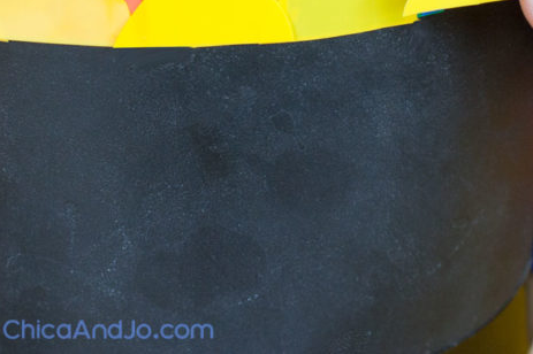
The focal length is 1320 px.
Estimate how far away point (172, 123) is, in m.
0.210
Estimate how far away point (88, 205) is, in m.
0.215
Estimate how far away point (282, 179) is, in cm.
21.6
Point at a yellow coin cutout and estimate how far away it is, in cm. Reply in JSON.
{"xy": [207, 12], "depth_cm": 20.6}
